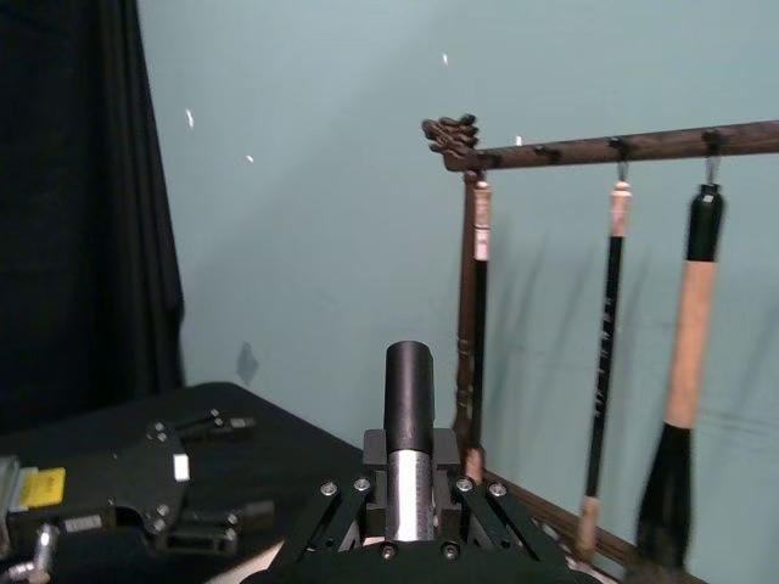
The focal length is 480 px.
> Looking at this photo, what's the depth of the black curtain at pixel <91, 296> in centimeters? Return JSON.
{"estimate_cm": 82.9}
